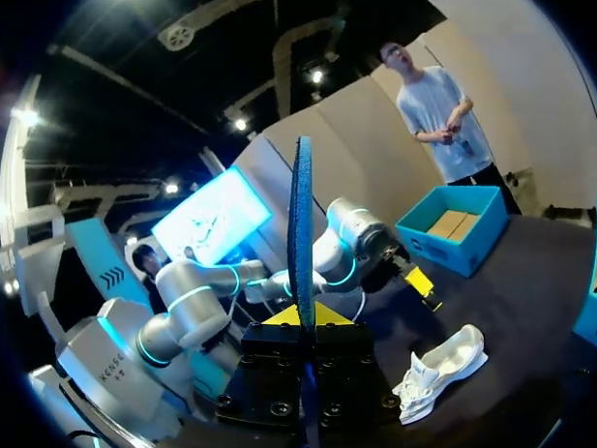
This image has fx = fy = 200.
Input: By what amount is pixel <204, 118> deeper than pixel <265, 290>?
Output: 3.13 meters.
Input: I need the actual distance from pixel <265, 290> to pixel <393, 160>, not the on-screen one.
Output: 2.04 meters.
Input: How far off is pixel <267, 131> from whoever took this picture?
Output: 1.80 meters.
